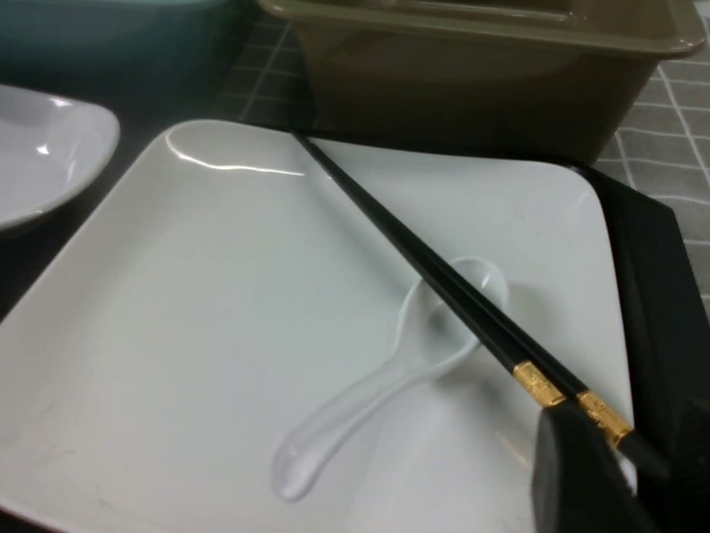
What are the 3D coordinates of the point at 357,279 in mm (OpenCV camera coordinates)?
(1, 6, 312)

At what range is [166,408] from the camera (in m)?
0.259

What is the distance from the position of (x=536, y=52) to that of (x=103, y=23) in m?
0.221

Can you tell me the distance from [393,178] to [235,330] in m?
0.126

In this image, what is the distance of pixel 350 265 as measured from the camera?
319mm

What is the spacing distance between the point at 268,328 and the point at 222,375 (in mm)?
30

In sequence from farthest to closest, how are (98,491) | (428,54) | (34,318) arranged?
(428,54) → (34,318) → (98,491)

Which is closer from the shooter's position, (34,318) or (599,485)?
(599,485)

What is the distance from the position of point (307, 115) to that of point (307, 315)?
17.8 centimetres

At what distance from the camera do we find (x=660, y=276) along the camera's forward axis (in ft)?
0.950

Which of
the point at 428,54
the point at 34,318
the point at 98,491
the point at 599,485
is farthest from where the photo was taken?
the point at 428,54

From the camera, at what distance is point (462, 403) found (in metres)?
0.259

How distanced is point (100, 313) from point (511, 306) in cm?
17.9

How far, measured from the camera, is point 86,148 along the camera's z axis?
362 mm

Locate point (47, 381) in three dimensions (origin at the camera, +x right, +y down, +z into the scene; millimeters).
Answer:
(-120, 45, 270)

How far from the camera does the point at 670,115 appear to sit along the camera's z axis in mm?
441

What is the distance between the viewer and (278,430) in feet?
0.824

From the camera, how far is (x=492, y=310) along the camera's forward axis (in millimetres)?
265

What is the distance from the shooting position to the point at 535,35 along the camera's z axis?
315 mm

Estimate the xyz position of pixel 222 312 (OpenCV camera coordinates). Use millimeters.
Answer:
(-58, 20, 298)

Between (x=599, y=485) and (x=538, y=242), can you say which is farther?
(x=538, y=242)

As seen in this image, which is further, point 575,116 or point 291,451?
point 575,116

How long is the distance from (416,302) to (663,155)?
21.3cm
